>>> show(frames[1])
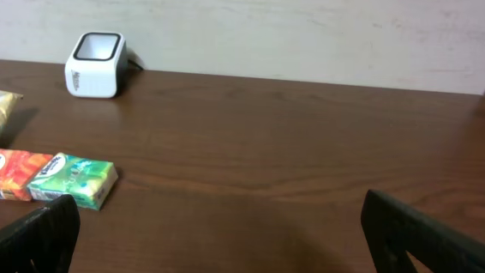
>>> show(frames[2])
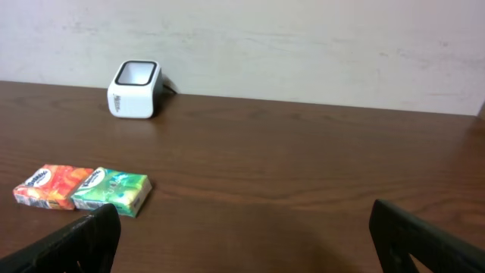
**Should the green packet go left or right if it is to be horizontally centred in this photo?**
right

